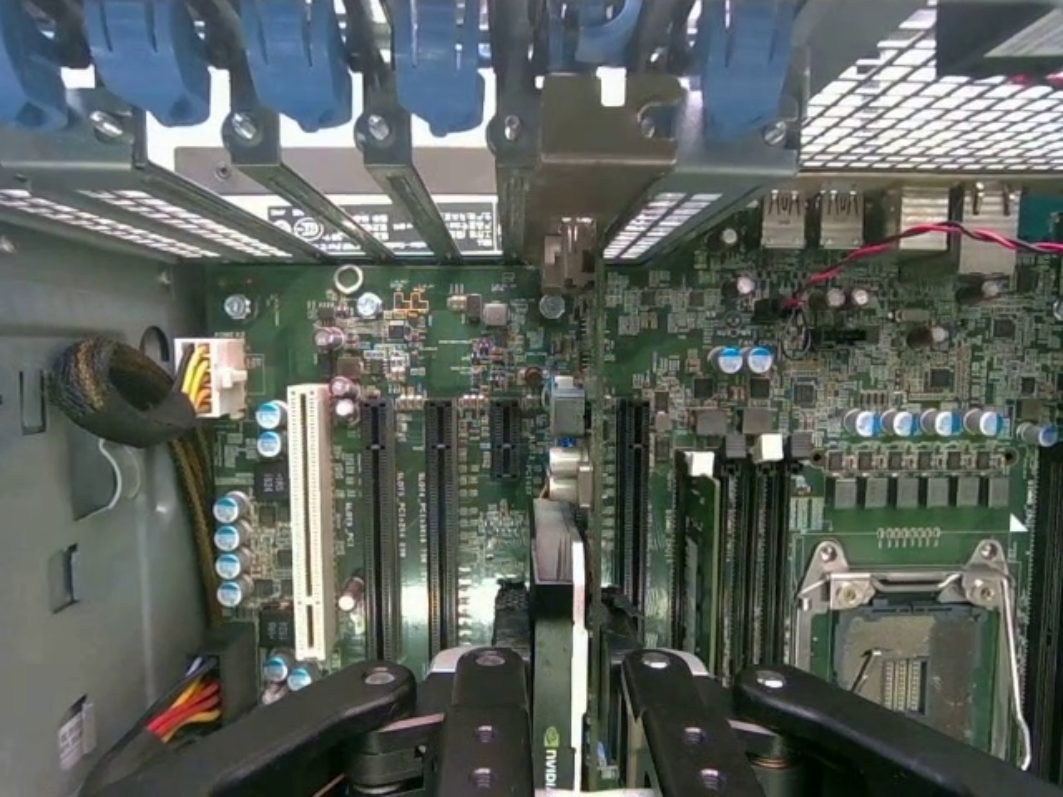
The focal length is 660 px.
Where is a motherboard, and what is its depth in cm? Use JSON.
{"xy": [799, 485], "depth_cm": 21.6}
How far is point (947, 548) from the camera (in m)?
0.219
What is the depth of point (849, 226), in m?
0.196
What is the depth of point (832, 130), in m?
0.143
